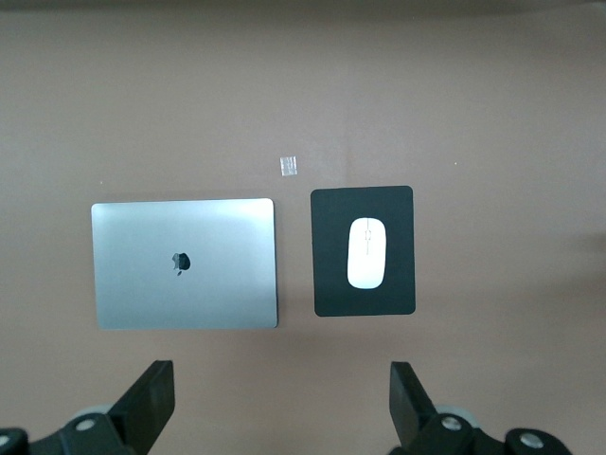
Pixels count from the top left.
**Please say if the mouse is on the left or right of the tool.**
right

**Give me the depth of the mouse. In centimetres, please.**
59.1

